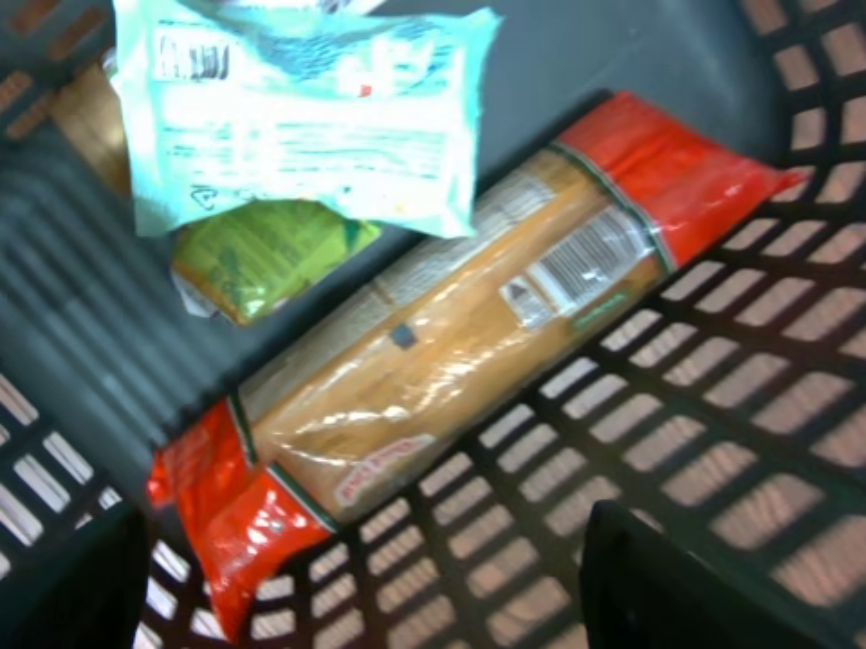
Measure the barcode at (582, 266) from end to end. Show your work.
Real size: about 4.7 cm
Opposite edges: (547, 294), (638, 223)
Size in pixels = sqrt((638 - 547)^2 + (294 - 223)^2) = 115 px
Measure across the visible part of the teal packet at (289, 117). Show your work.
Real size: about 12.3 cm
Opposite edges: (122, 117), (478, 119)
Size in pixels = sqrt((478 - 122)^2 + (119 - 117)^2) = 356 px
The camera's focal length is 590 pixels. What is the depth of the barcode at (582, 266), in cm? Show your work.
Distance = focal length * real size / size in pixels = 590 * 4.7 / 115 = 24.1 cm
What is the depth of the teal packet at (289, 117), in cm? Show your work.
Distance = focal length * real size / size in pixels = 590 * 12.3 / 356 = 20.4 cm
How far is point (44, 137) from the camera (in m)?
0.244
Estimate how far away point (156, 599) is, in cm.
25.2
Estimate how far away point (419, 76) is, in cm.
20.1
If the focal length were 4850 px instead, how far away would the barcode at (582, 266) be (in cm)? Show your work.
Distance = focal length * real size / size in pixels = 4850 * 4.7 / 115 = 198.2 cm
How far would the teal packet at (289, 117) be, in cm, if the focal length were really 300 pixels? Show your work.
Distance = focal length * real size / size in pixels = 300 * 12.3 / 356 = 10.4 cm
